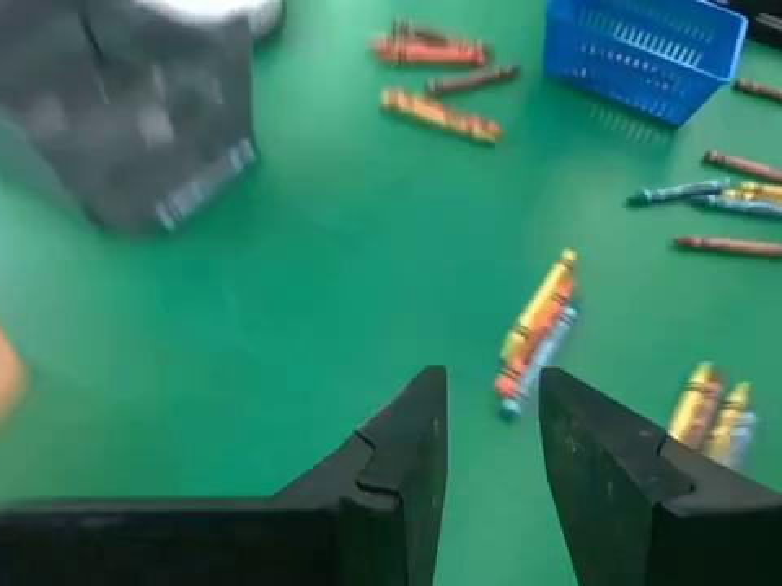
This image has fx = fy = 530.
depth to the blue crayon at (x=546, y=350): 29.7 centimeters.
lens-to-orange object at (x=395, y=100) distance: 39.6 centimeters.
